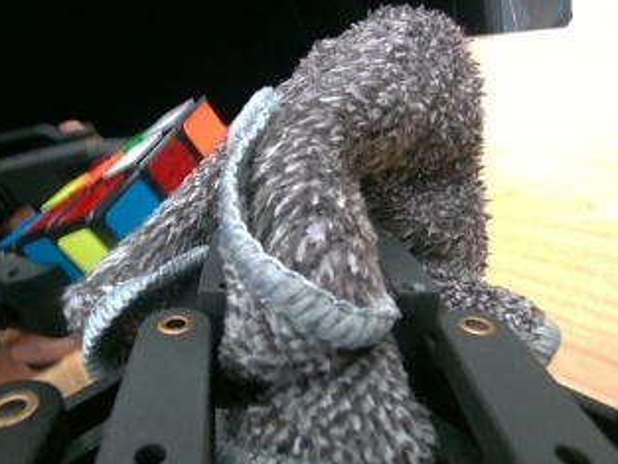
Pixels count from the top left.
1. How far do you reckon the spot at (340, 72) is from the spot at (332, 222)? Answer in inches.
1.4 inches
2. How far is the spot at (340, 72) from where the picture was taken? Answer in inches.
3.5 inches
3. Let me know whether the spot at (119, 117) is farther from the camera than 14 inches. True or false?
true
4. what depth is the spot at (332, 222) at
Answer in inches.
2.8 inches
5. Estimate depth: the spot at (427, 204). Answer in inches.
4.0 inches
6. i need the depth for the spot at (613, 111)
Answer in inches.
12.5 inches
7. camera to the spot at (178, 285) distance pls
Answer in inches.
3.4 inches
